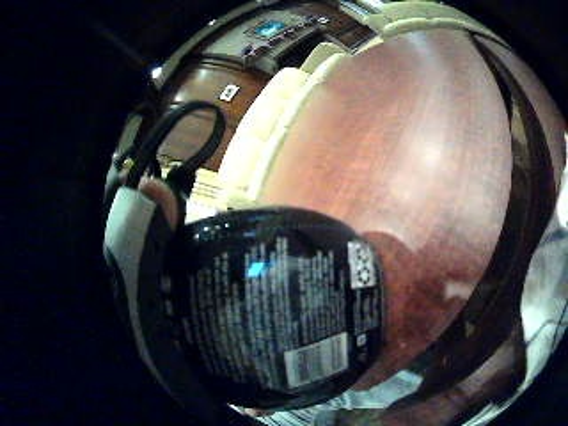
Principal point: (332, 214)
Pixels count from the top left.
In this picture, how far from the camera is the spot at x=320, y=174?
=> 6.5 in
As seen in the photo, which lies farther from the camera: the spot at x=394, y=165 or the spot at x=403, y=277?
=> the spot at x=394, y=165
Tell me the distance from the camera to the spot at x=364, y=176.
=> 4.4 in
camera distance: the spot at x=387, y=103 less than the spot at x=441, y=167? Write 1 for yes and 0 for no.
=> 0
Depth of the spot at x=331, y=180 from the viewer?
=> 5.7 in
